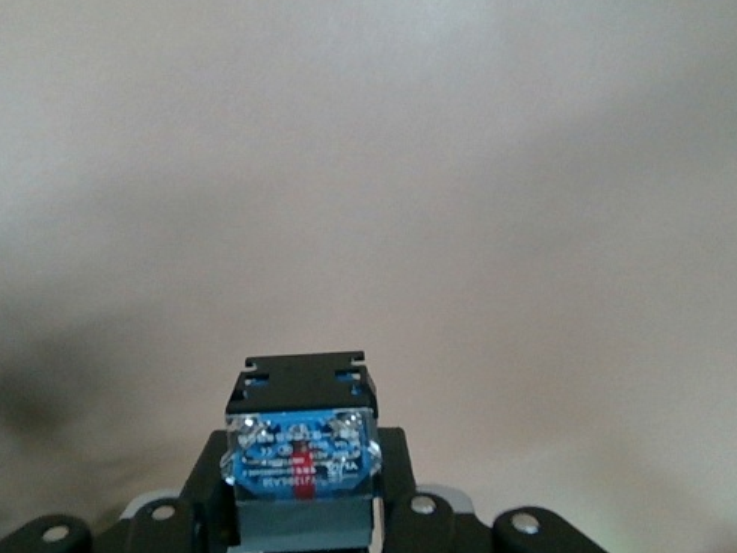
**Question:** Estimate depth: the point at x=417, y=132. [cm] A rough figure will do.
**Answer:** 42

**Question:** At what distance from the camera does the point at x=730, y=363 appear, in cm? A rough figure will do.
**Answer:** 53

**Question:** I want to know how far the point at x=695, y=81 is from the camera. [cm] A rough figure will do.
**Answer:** 45

